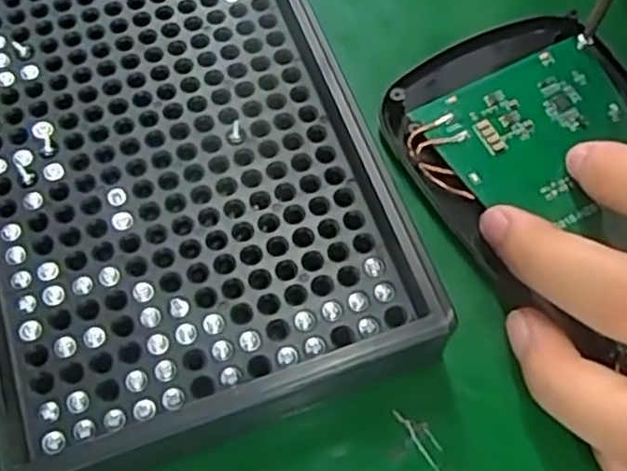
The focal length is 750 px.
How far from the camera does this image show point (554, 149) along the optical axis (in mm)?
181

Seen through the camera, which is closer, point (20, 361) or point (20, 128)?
point (20, 361)

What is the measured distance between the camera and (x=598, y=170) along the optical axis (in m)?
0.161

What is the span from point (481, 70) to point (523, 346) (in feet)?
0.248

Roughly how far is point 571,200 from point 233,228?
3.14 inches

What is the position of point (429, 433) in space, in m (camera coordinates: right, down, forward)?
(0.025, 0.042, 0.160)

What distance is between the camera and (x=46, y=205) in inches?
6.62

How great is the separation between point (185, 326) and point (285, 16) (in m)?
0.084

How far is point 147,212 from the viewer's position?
167 millimetres

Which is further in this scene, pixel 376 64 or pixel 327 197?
pixel 376 64

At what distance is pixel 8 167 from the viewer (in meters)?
0.172

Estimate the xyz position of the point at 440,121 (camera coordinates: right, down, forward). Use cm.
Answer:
(3.2, -2.8, 18.5)

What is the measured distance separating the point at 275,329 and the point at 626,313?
0.068 meters

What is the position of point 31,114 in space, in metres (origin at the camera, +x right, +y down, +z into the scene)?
(-0.067, -0.029, 0.178)

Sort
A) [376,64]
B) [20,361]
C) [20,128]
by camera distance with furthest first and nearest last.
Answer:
[376,64]
[20,128]
[20,361]

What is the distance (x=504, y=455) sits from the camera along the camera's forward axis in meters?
0.157

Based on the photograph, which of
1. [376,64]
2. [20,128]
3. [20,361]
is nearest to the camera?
[20,361]

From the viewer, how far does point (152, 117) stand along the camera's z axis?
0.580 feet

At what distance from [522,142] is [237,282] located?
79 millimetres

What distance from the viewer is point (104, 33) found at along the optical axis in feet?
0.616

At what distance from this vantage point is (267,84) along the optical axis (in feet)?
0.591

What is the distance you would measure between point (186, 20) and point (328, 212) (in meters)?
0.065
